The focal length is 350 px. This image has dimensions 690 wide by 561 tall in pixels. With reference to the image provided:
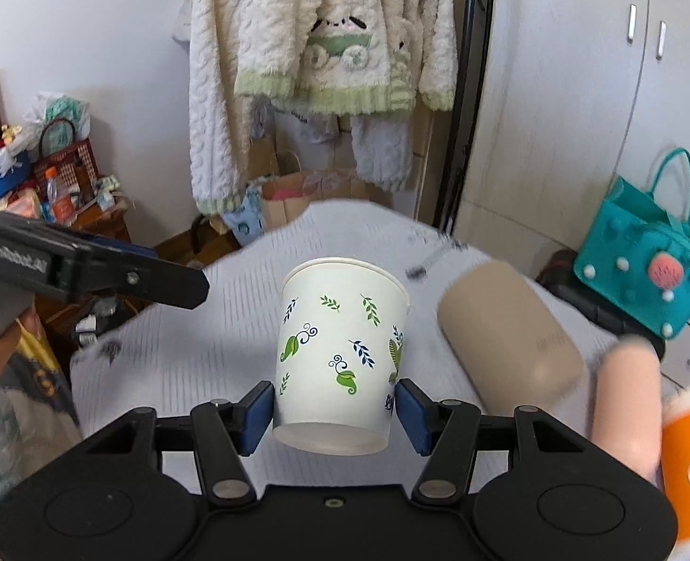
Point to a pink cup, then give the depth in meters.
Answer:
(625, 401), 0.180 meters

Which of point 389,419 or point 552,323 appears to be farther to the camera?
point 552,323

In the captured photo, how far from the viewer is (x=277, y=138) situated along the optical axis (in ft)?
4.502

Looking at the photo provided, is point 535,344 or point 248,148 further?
point 248,148

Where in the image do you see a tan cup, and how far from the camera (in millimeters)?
(508, 336), 204 millimeters

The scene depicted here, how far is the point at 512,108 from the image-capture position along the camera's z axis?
683 mm

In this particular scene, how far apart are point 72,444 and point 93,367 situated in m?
0.611

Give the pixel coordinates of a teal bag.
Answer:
[640, 270]

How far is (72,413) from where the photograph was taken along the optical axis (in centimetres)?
63.6

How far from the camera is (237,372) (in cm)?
24.7

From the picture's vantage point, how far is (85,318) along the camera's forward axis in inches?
30.54

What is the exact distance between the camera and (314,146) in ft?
4.244

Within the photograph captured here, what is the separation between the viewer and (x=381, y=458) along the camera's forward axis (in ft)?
0.667

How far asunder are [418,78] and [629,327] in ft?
2.396

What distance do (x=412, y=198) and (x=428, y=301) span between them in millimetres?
887

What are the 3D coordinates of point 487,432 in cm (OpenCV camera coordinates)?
(3.9, 4.0, 8.3)

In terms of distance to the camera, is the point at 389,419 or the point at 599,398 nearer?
the point at 389,419

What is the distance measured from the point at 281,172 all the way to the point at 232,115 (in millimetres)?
683

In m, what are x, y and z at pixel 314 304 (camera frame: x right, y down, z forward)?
(-0.013, 0.010, 0.144)

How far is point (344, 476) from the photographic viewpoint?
0.193 meters
